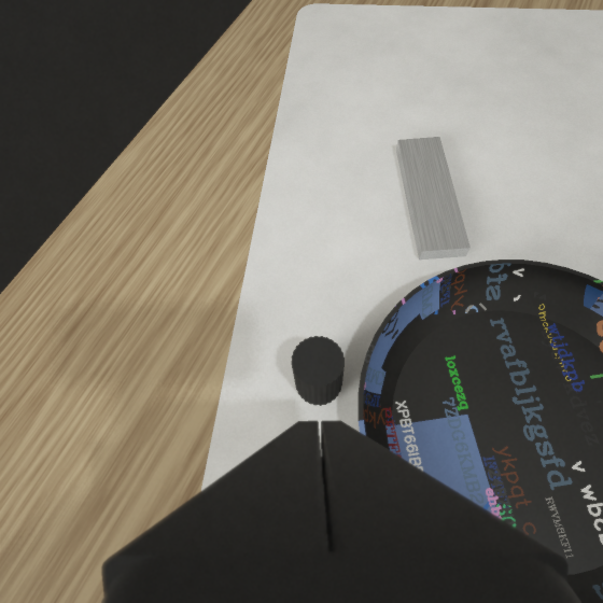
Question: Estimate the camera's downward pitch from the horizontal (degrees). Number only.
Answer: 63

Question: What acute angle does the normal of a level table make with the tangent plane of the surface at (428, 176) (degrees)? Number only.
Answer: 90

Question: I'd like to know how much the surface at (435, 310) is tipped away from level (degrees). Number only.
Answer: 48

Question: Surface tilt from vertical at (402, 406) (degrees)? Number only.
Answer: 90

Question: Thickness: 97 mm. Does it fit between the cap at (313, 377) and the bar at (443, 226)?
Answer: No

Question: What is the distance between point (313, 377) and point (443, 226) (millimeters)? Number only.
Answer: 97

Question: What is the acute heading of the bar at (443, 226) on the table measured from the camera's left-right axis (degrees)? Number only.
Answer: 87

